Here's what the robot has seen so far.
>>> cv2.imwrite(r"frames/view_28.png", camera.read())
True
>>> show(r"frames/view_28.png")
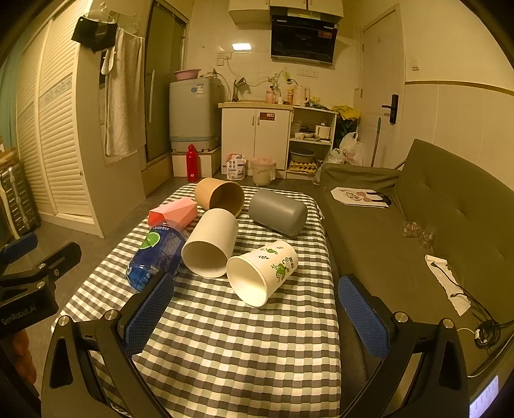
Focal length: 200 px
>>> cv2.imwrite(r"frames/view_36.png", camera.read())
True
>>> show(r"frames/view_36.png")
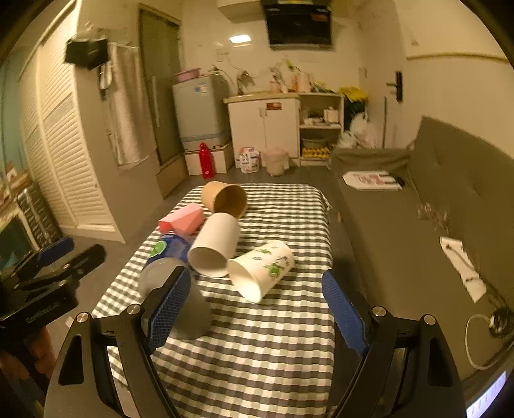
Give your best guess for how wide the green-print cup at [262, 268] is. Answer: To grasp the green-print cup at [262, 268], the gripper must open about 59 mm.
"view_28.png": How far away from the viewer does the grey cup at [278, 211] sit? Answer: The z-distance from the camera to the grey cup at [278, 211] is 367 mm.
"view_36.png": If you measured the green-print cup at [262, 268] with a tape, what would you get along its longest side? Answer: Lengthwise, the green-print cup at [262, 268] comes in at around 102 mm.
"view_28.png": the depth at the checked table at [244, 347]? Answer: The picture puts the checked table at [244, 347] at a depth of 190 mm.
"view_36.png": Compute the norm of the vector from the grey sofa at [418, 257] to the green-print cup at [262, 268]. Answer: From the grey sofa at [418, 257] to the green-print cup at [262, 268] it is 620 mm.
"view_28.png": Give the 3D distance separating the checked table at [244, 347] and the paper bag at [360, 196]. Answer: The direct distance between the checked table at [244, 347] and the paper bag at [360, 196] works out to 1094 mm.
